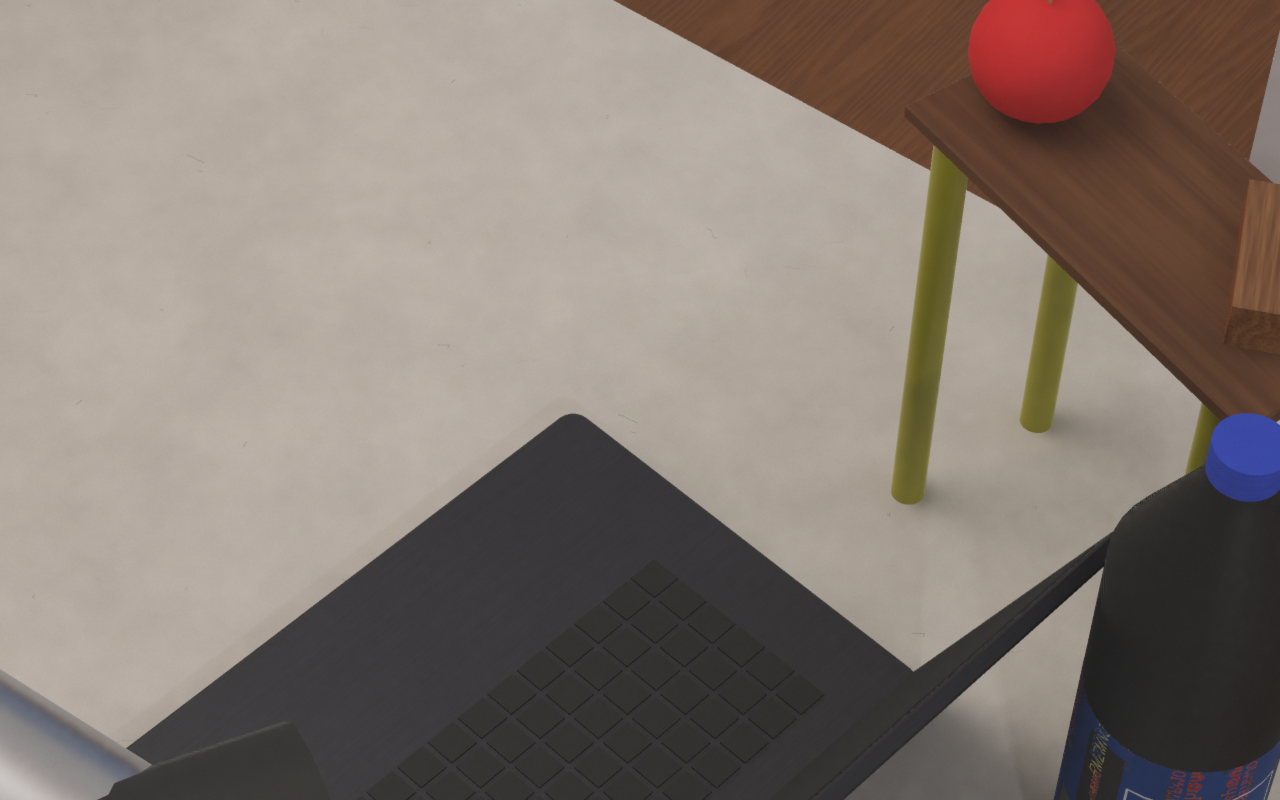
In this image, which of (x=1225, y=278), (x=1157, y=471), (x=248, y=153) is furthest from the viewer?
(x=248, y=153)

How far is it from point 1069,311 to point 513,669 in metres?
0.319

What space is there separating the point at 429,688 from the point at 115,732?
0.147 metres

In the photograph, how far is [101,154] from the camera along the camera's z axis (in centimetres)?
168.0

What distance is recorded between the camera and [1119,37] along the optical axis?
289.1 centimetres

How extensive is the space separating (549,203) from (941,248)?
33.0cm

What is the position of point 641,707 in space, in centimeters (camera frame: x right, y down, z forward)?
(0.1, 14.3, 143.8)

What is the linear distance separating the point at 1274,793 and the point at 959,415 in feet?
0.853

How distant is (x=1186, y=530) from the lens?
1.181m

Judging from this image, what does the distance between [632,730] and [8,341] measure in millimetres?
405

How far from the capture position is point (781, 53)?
2870 millimetres

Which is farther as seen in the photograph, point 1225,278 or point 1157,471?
point 1157,471

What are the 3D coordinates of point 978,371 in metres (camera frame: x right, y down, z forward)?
(0.174, -0.015, 1.589)

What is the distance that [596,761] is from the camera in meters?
1.418

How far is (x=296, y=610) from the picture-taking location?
58.50 inches

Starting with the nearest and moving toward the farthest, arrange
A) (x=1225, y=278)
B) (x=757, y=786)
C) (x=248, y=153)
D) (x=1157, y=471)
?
1. (x=1225, y=278)
2. (x=757, y=786)
3. (x=1157, y=471)
4. (x=248, y=153)

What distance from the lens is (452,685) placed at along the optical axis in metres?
1.445

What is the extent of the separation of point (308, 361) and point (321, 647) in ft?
0.621

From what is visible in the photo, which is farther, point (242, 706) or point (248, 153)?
point (248, 153)

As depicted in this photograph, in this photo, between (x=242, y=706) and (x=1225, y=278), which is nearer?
(x=1225, y=278)

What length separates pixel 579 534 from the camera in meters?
1.503

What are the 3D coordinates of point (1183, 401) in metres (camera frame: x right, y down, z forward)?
(0.277, 0.001, 1.579)

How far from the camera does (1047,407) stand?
1.549 m
